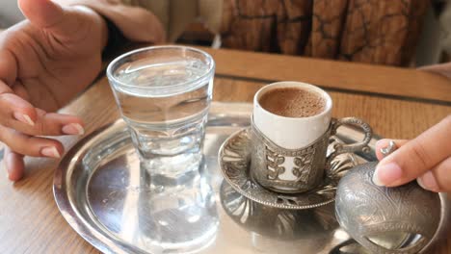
The vector from the silver saucer at (268,197) to the glass of water at (165,105) has a length of 104 mm.
The depth of the glass of water at (165,105) is 490 mm.
In this image, the depth of the white porcelain coffee cup at (296,142) is roughly 450 mm.
Going straight from the white porcelain coffee cup at (296,142) to the spot at pixel (14,168) covers 220 mm.
The silver saucer at (268,197) has a depth from the camera of 463 mm.
In camera coordinates, the spot at pixel (232,214) has a depth of 473 mm.
The spot at pixel (1,50) and the spot at pixel (28,164) sit about 95 mm from each other.
The spot at pixel (14,168) lies at roughly 505 mm from the camera.
